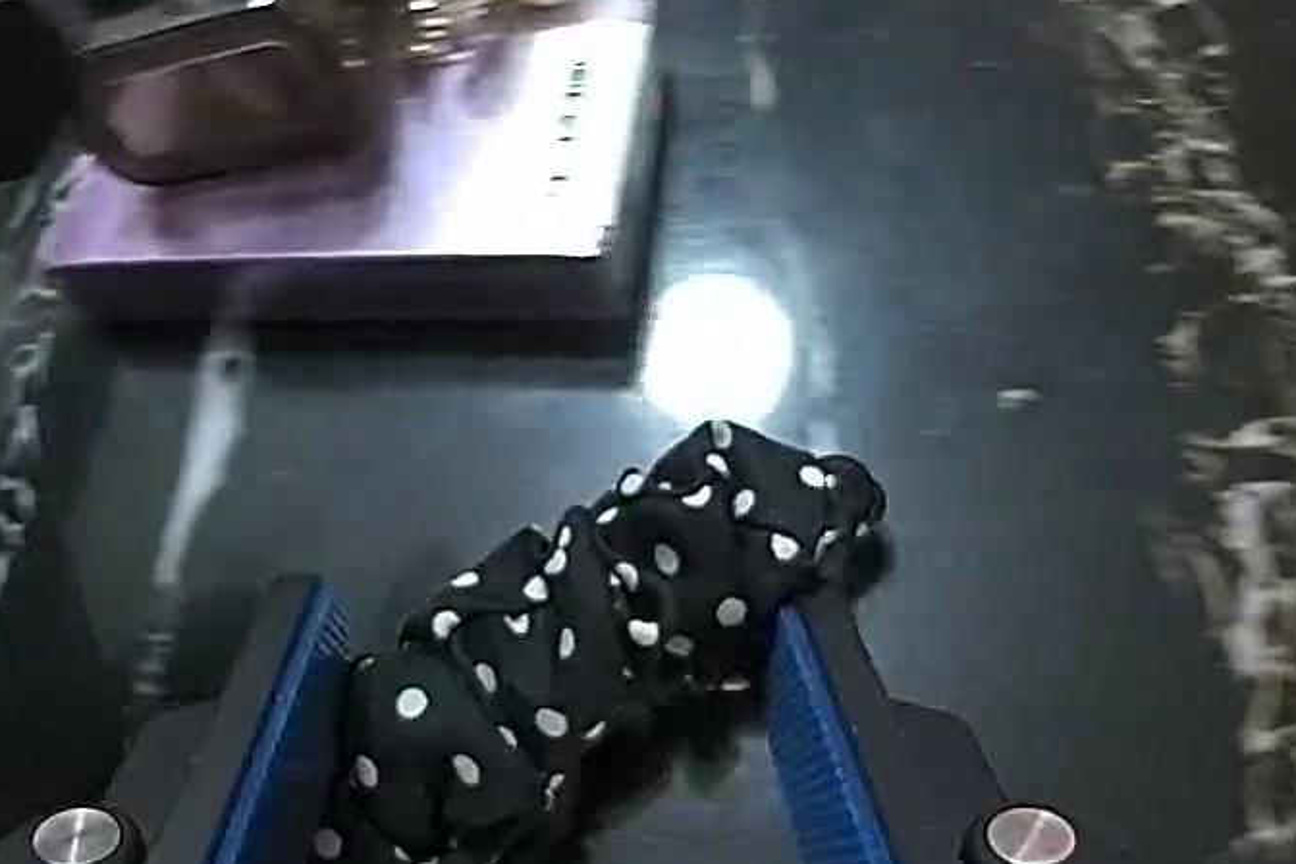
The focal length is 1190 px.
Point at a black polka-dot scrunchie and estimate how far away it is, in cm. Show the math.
Location: (629, 610)
Endpoints: (442, 591), (582, 765)
Apparent size = √((582 − 442)² + (765 − 591)²) = 223 px
True size ≈ 2.3 cm
Distance = focal length × true size ÷ apparent size = 1190 × 2.3 ÷ 223 = 12.3 cm
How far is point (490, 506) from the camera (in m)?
0.148
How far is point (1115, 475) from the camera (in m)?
0.129
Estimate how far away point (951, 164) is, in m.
0.160
